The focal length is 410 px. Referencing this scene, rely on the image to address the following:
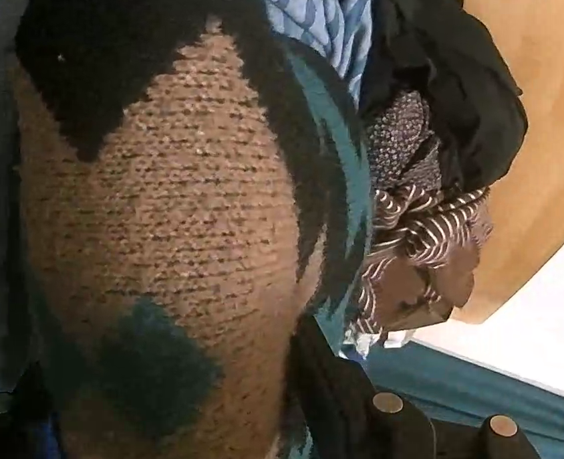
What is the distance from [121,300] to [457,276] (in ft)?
2.141

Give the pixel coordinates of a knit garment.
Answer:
(159, 185)

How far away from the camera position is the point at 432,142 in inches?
17.40

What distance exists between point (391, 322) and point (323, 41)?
0.499 m

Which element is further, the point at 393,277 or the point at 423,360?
the point at 423,360

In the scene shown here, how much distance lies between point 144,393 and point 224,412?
0.017 m

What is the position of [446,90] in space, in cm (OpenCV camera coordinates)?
(18.1, -14.1, 39.6)

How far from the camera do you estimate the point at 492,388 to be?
1125 mm

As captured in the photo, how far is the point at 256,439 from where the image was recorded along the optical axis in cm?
8.2

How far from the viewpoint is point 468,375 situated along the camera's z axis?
1.150 meters

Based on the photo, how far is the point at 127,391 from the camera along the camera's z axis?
68mm

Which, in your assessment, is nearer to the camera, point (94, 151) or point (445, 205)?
point (94, 151)

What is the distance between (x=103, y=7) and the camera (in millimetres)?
57

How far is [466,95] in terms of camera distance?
0.394 meters

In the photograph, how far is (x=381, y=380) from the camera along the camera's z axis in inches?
46.35

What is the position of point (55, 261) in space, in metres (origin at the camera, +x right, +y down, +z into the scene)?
(-0.039, 0.006, 0.064)

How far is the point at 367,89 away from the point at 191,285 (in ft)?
1.219

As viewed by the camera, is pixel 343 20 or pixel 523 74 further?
pixel 523 74
